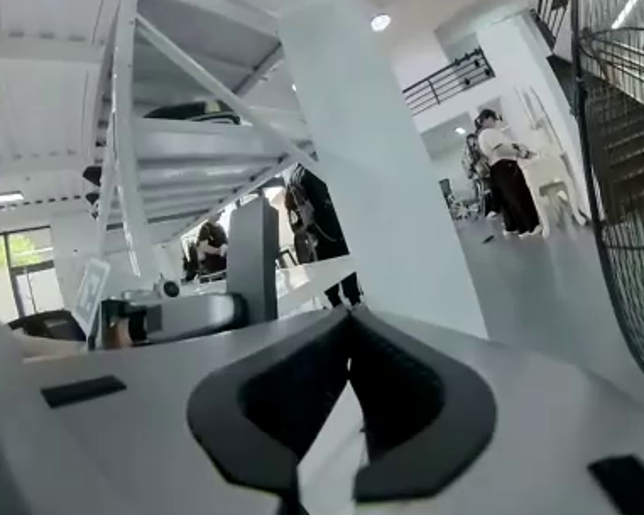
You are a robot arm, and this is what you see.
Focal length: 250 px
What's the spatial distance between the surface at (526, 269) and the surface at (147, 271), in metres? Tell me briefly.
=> I'd say 2.64 m.
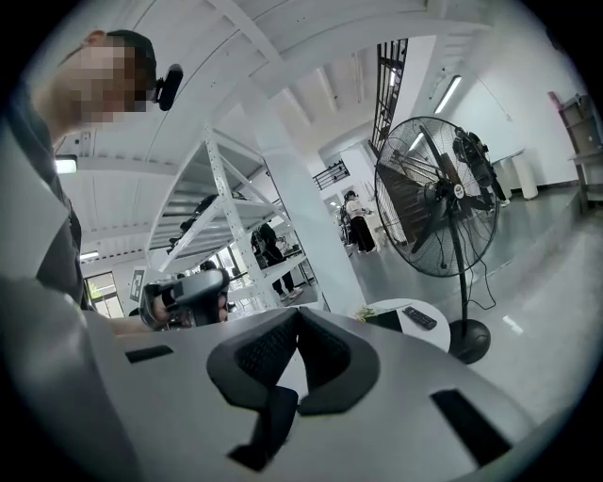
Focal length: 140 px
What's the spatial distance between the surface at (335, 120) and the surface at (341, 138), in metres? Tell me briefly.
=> I'd say 0.89 m.
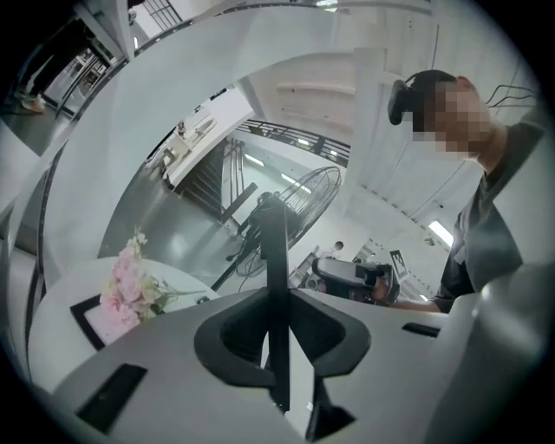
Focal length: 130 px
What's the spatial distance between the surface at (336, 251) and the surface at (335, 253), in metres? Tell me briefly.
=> I'd say 0.05 m.
